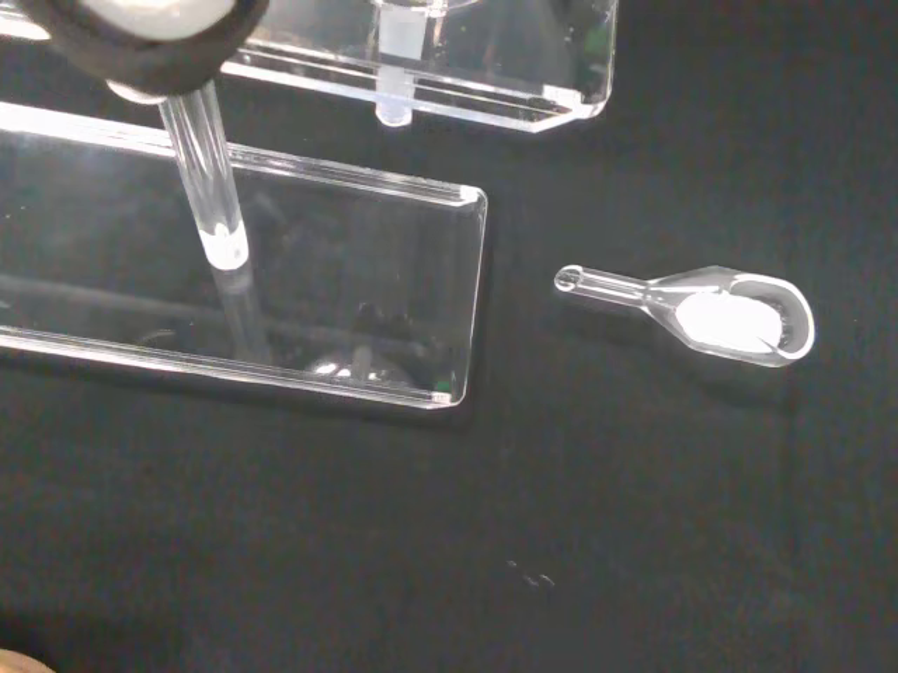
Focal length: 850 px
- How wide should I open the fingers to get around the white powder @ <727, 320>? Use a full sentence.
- In reality, the white powder @ <727, 320> is 2.1 cm wide.
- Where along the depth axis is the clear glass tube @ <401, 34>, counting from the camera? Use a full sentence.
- The distance between the lens and the clear glass tube @ <401, 34> is 16.4 cm.
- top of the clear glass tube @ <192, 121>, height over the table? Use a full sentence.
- Measured up from the table, the highest point of the clear glass tube @ <192, 121> is at 11.2 cm.
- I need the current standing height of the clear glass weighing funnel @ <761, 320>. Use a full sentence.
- The clear glass weighing funnel @ <761, 320> rises 2.2 cm from the table.
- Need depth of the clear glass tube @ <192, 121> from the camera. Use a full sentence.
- The z-distance from the camera to the clear glass tube @ <192, 121> is 24.1 cm.
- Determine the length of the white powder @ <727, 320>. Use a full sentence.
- In the real world, the longest dimension of the white powder @ <727, 320> is about 4.3 cm.
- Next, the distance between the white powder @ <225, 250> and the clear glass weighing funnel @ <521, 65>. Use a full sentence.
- distance from the white powder @ <225, 250> to the clear glass weighing funnel @ <521, 65> is roughly 18.1 cm
